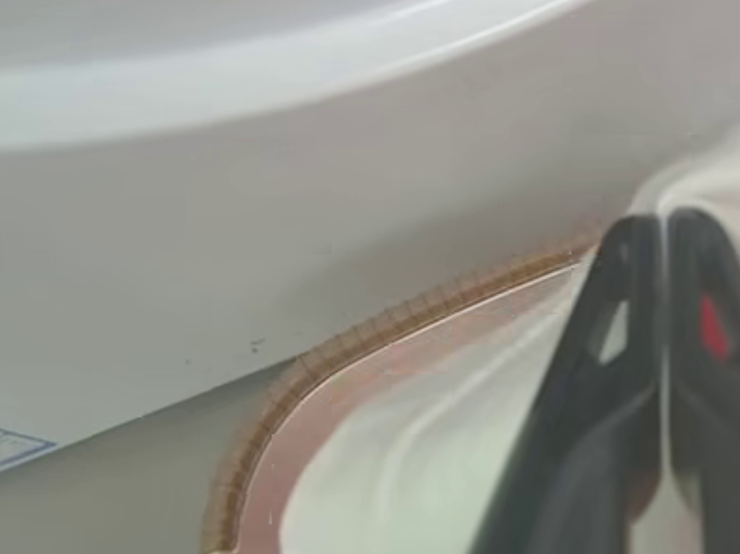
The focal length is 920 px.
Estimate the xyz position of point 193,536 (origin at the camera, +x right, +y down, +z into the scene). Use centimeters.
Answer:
(-8.1, 12.7, 51.9)

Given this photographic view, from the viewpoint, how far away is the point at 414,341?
370mm

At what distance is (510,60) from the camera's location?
0.306 meters

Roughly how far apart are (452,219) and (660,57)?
4.69 inches

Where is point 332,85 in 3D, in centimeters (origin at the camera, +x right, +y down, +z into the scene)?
(-1.2, -6.0, 30.5)

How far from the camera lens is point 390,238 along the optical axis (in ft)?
1.324

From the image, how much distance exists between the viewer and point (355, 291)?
0.442m

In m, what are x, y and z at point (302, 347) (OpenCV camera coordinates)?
(-0.030, 0.034, 0.489)

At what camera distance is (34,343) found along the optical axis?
1.364 feet

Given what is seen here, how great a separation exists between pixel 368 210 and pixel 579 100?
94 millimetres

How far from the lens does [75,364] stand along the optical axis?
1.461 ft

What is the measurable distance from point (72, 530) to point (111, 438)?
4.6cm

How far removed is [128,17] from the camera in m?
0.287

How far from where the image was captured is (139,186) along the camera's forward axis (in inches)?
13.01

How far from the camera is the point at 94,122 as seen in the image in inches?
11.89
